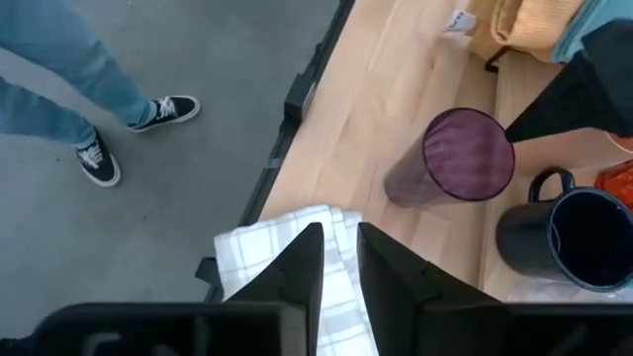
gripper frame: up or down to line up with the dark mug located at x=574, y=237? Down.
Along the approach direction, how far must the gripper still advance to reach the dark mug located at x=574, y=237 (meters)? 0.237 m.
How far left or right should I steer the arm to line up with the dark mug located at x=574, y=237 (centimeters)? Right 30.0 cm.
